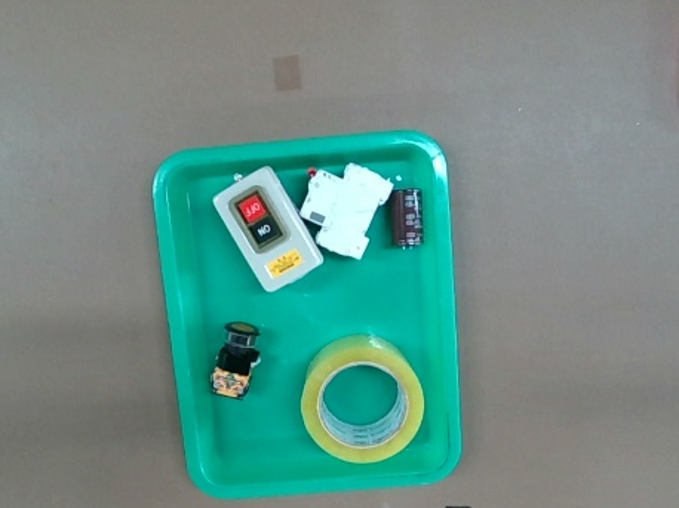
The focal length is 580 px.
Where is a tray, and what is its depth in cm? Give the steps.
Position in the image: (251, 448)
Opposite edges: (296, 141), (325, 491)
Span in the image = sqrt((325 - 296)**2 + (491 - 141)**2) = 351 px
Actual span ~ 33.2 cm
Distance from the camera = focal length * actual span / span in the image = 580 * 33.2 / 351 = 54.9 cm
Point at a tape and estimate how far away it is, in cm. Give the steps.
Position in the image: (378, 440)
Opposite edges: (362, 335), (362, 462)
Span in the image = 462 - 335 = 127 px
Actual span ~ 11.7 cm
Distance from the camera = focal length * actual span / span in the image = 580 * 11.7 / 127 = 53.4 cm
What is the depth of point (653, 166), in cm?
53.1
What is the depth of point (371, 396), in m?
0.569
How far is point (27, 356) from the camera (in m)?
0.567
